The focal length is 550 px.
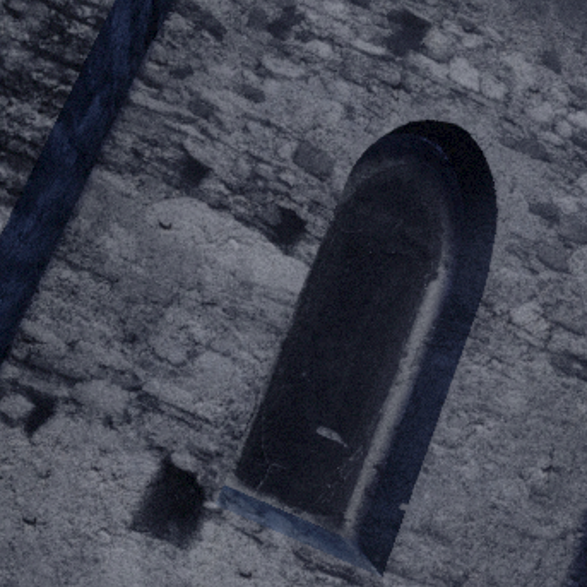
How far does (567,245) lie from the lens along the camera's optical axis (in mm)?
3783

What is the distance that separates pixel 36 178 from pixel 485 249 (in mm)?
2828

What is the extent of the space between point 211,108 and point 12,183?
63.3 inches

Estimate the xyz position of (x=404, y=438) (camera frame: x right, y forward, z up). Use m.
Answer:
(0.68, 3.86, -0.91)

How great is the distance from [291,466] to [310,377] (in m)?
0.58

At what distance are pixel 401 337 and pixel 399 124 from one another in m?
1.43

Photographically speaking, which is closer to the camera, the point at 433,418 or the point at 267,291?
the point at 267,291

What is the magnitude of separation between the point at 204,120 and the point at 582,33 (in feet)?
8.50

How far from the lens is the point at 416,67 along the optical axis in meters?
3.46

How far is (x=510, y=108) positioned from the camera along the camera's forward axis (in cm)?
364

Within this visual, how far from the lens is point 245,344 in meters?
3.27

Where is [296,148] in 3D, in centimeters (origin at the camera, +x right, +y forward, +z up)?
(1, 328, 89)

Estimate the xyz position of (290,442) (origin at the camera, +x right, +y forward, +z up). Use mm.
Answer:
(-55, 3784, -945)

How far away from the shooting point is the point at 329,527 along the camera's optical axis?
389cm

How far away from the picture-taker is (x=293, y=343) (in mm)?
3748

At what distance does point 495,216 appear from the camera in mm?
3665

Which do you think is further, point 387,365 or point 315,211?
point 387,365

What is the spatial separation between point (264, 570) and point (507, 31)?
3.63 metres

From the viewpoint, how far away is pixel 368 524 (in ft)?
12.8

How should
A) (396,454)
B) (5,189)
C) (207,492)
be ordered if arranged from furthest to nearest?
1. (396,454)
2. (207,492)
3. (5,189)

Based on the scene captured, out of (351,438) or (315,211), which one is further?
(351,438)

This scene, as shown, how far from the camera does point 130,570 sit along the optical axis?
3175 millimetres

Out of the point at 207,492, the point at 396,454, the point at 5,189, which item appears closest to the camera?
the point at 5,189
